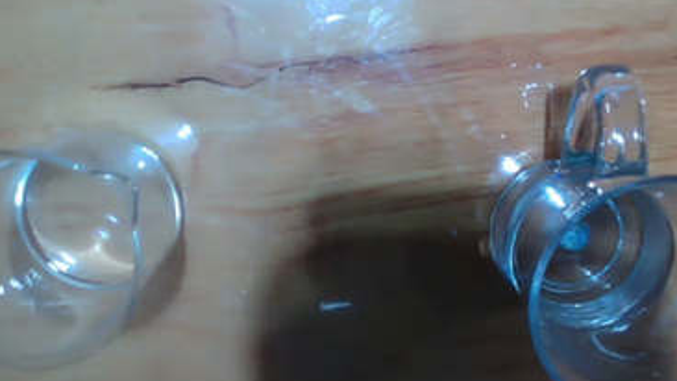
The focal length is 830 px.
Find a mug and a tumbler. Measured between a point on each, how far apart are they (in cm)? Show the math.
Mug: at (640, 291), depth ≈ 39.8 cm
Tumbler: at (49, 252), depth ≈ 42.3 cm
Gap in the image plane ≈ 29.0 cm
Depth gap = 42.3 - 39.8 = 2.5 cm
Total distance = sqrt(gap in the image plane^2 + depth gap^2) = sqrt(29.0^2 + 2.5^2) = 29.1 cm
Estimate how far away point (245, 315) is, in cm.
43.0
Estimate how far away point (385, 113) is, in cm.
41.0
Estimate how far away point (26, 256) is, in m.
0.422
